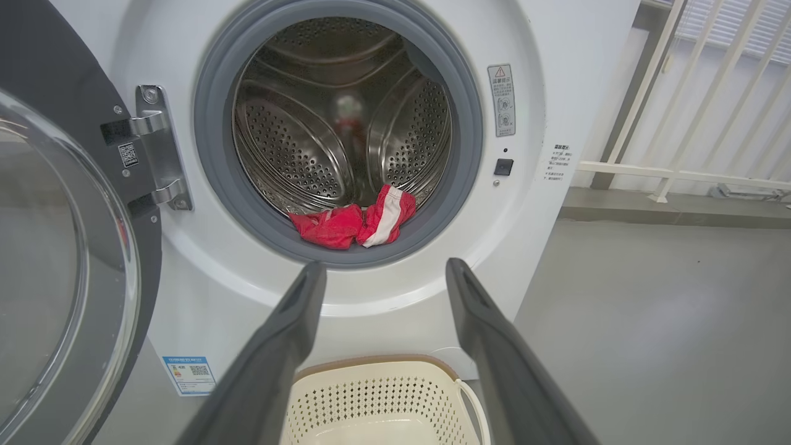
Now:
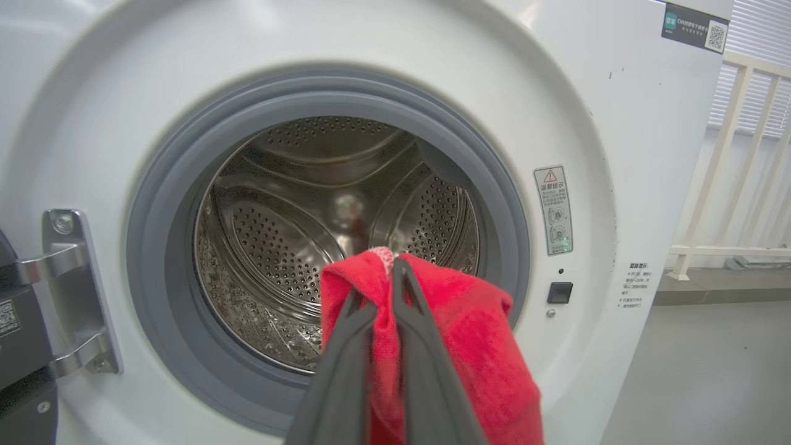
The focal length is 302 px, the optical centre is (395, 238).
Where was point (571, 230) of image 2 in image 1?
[514, 117]
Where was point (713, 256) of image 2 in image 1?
[697, 182]
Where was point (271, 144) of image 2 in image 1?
[277, 44]
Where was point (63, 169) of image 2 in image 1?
[147, 55]
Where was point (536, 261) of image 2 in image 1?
[487, 140]
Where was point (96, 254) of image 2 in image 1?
[174, 121]
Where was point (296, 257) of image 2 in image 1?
[303, 154]
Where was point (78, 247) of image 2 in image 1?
[162, 113]
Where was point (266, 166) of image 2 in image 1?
[274, 66]
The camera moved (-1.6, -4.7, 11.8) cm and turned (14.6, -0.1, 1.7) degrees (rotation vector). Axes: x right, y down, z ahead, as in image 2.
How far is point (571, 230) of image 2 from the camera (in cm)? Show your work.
In image 1: (514, 117)
Lens distortion: small
Without the rotation = (514, 117) rotated by (-14.6, 0.1, -1.7) degrees = (504, 196)
Parallax in x = 504 - 571 = -67 px
Pixels from centre = 504 - 395 = 109 px
Depth = (focal length · move right - pixels from centre · move ahead) / parallax = (302 · (-1.6) - 109 · 11.8) / (-67) = (-483.2 - 1286.2) / (-67) = -1769.4 / (-67) = 26.4 cm
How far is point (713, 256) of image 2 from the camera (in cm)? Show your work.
In image 1: (697, 182)
Lens distortion: too large to triangulate
Estimated depth ≈ 148.9 cm
